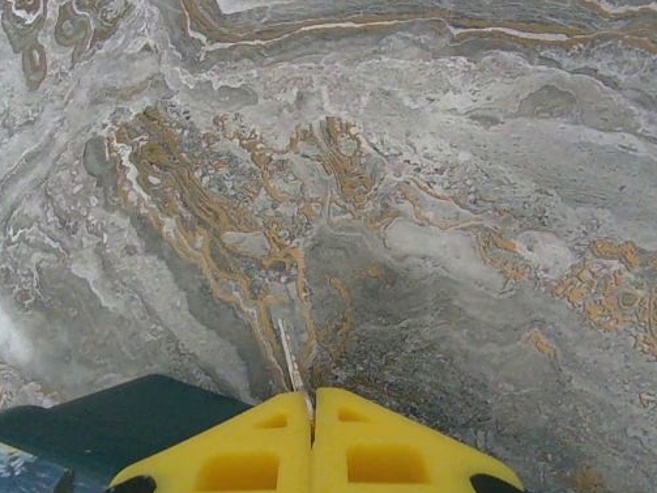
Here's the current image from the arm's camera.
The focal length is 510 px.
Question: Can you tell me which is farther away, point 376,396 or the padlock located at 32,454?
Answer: I think point 376,396.

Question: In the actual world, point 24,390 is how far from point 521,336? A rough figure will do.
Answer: roughly 169 mm

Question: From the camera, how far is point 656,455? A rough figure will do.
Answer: Close to 149 mm.

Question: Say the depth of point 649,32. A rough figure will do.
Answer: Somewhere near 159 mm.

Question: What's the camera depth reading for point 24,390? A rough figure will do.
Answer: I'd say 177 mm.

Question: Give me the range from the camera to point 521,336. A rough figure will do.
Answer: 156 mm.

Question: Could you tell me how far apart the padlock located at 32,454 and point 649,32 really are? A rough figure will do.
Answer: Best guess: 199 mm.

